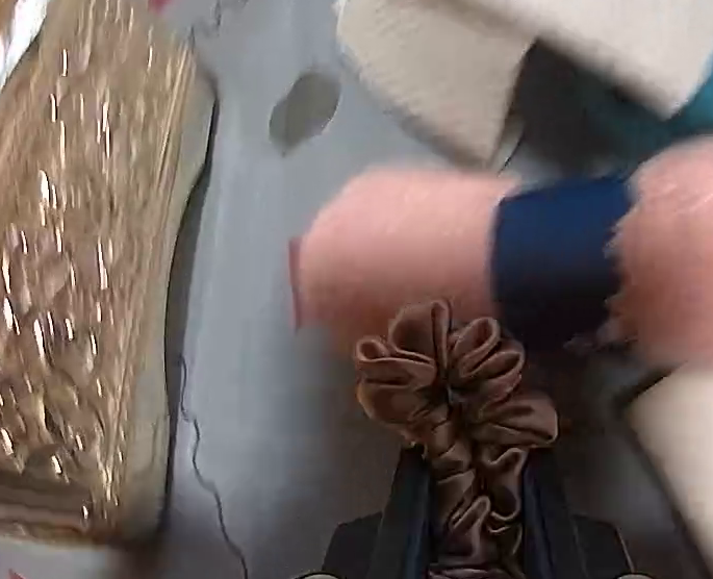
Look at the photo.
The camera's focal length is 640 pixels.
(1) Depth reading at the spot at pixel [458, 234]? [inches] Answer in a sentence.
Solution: The estimated depth of the spot at pixel [458, 234] from the camera is 5.1 in.
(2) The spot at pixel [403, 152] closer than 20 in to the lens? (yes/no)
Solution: Yes
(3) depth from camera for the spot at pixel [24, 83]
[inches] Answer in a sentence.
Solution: Looking through the camera, the spot at pixel [24, 83] is about 6.4 in away.
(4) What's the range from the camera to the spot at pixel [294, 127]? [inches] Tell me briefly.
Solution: The depth of the spot at pixel [294, 127] is 8.2 in.
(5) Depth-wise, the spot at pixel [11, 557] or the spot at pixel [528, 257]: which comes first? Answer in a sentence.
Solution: Between the spot at pixel [11, 557] and the spot at pixel [528, 257], the one more in the foreground is the spot at pixel [528, 257].
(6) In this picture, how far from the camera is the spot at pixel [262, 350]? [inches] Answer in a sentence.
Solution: The spot at pixel [262, 350] is at a depth of 7.2 in.
